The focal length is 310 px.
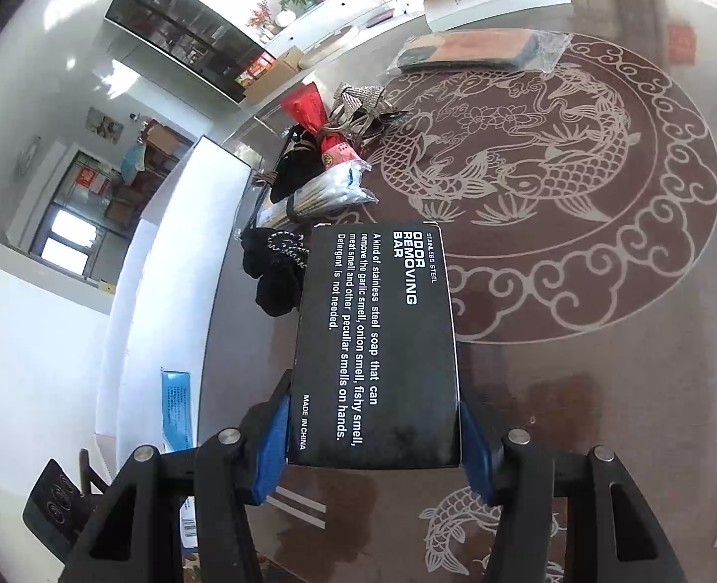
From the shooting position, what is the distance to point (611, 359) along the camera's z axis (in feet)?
0.355

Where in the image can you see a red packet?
[316,121]

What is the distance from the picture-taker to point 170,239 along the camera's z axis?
319mm

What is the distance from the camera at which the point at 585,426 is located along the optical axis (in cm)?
10.6

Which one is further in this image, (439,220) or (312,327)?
(439,220)

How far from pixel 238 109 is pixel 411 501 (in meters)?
4.088

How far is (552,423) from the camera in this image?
11.7 centimetres

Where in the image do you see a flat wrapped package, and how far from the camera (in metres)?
[476,49], 0.220 metres

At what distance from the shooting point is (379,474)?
0.161 meters

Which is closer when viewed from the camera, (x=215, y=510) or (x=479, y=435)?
(x=215, y=510)

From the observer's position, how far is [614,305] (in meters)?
0.115

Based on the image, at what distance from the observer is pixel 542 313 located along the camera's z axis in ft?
0.456

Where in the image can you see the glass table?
(589,235)

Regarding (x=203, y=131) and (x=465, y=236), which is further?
(x=203, y=131)

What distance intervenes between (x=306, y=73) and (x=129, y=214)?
371.3 centimetres

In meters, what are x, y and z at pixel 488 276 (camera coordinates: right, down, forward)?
(0.075, -0.009, 0.164)

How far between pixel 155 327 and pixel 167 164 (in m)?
4.477

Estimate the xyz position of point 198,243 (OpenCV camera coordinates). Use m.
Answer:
(-0.206, -0.062, 0.352)

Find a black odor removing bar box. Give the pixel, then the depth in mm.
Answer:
(376, 344), 113 mm

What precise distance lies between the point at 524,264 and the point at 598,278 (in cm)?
4.5

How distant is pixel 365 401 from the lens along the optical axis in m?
0.103
